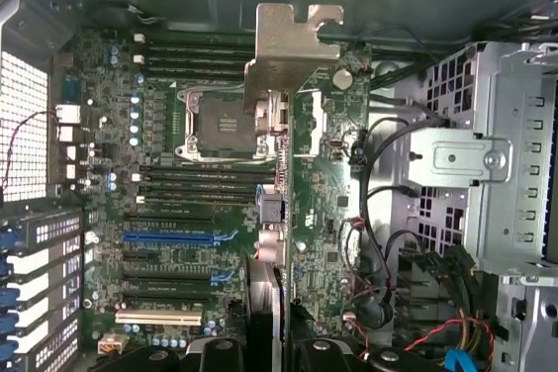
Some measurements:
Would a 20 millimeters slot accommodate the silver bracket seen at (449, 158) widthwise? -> no
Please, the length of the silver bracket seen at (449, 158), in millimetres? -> ~84 millimeters
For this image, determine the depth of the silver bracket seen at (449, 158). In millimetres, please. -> ~321 millimeters
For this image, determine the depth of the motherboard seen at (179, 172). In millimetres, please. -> ~393 millimeters
